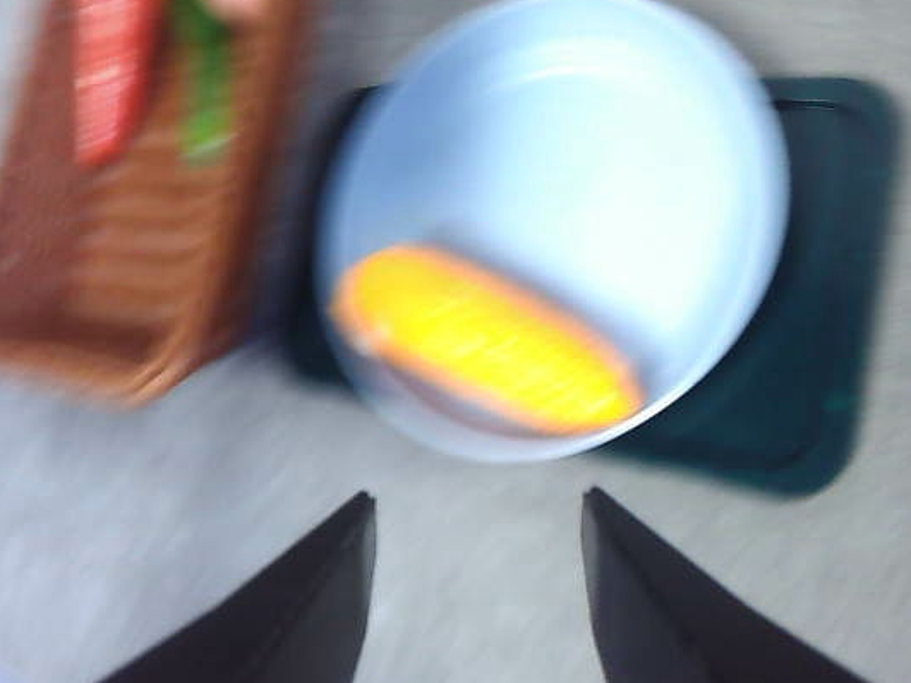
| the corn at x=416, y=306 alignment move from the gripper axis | left: 2.5 cm / down: 3.2 cm |
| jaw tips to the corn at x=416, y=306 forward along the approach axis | 18.9 cm |
